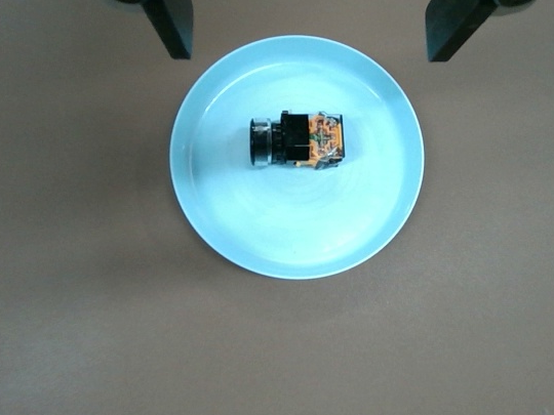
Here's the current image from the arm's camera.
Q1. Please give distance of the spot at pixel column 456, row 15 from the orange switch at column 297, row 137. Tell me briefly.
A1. Roughly 160 mm in a straight line.

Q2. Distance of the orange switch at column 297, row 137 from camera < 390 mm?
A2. yep

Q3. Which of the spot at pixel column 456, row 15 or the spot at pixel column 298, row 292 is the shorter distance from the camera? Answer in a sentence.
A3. The spot at pixel column 456, row 15 is closest.

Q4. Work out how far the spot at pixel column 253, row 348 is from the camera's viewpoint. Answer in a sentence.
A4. The depth is 285 mm.

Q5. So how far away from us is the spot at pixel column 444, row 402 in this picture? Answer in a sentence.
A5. It's 279 mm away.

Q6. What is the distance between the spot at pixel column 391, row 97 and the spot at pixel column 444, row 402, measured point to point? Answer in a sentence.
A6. The distance is about 224 mm.

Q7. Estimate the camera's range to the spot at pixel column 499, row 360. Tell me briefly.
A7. 284 mm.

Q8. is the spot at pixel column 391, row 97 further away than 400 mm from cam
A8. nope

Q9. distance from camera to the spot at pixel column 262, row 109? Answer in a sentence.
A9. That's 310 mm.

